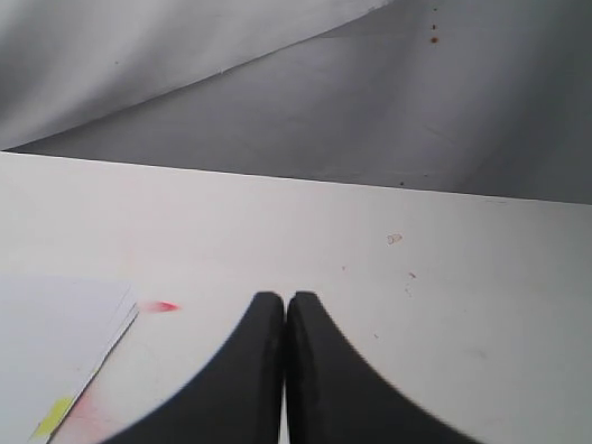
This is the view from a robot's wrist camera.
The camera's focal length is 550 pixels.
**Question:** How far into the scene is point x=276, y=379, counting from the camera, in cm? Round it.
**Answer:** Approx. 9 cm.

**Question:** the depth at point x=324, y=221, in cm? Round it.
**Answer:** Approx. 59 cm.

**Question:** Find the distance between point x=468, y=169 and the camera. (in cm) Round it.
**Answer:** Approx. 91 cm.

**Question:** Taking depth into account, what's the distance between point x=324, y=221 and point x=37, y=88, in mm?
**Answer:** Approx. 629 mm.

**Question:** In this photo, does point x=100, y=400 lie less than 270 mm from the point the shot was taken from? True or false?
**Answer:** False.

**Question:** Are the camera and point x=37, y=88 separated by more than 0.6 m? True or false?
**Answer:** True.

